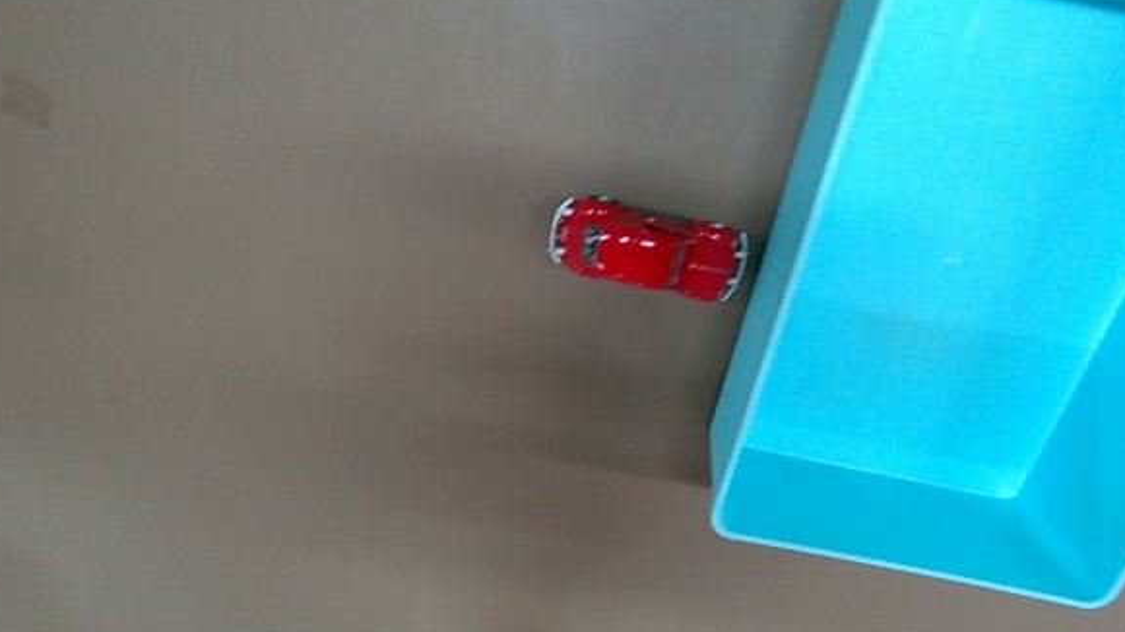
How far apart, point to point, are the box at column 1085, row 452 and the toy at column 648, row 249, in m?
0.304 m
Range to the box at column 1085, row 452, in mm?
463 mm
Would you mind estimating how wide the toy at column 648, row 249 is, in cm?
4.3 cm
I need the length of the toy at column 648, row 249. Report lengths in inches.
4.5 in
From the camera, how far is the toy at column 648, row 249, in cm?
42.1 cm
